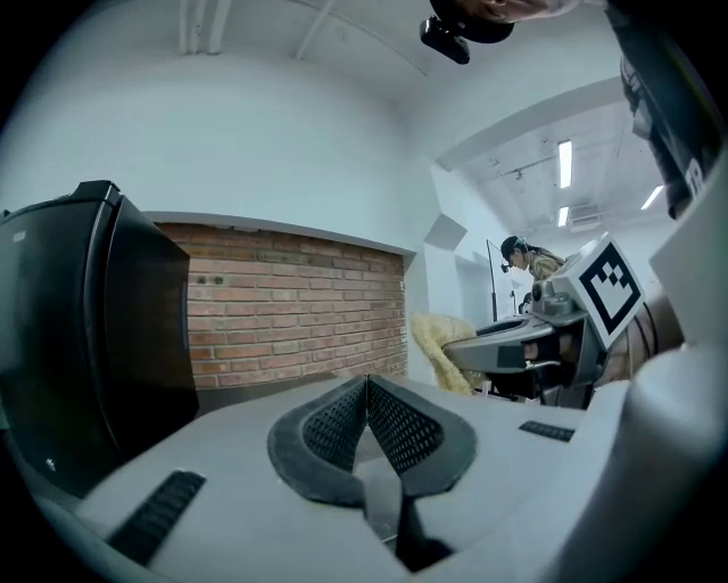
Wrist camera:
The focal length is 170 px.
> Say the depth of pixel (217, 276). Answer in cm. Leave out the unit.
57.6
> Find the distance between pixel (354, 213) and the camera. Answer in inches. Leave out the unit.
33.1
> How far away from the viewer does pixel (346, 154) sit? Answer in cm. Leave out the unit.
85.4
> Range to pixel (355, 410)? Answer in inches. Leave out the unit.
3.5
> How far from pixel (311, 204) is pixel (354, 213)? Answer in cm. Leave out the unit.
23.2
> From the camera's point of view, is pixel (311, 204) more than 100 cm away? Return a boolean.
false
